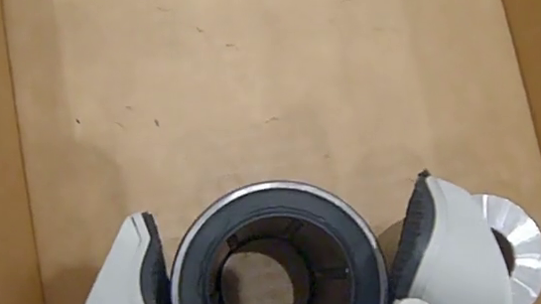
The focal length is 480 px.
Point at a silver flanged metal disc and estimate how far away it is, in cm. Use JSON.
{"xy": [521, 242], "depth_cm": 13.6}
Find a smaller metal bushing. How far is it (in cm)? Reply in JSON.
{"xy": [278, 278], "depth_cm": 17.3}
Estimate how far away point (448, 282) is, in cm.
9.7
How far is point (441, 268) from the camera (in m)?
0.098
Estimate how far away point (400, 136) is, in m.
0.190
